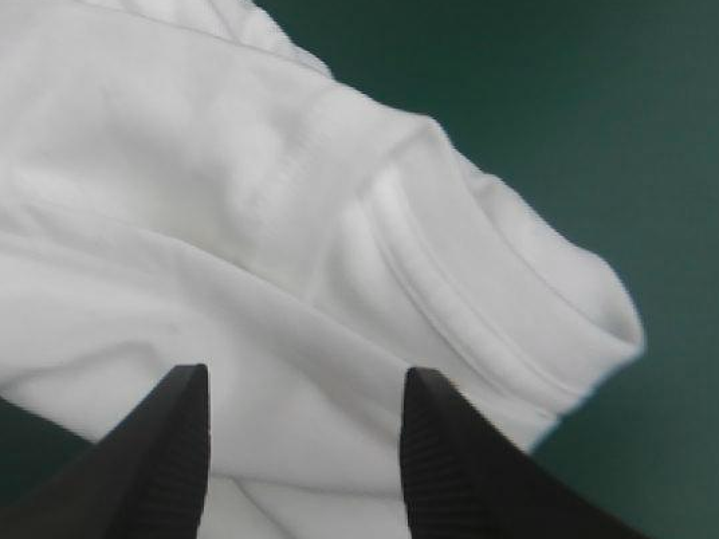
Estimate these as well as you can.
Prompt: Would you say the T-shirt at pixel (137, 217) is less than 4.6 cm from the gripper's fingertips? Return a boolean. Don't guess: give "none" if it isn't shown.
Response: False

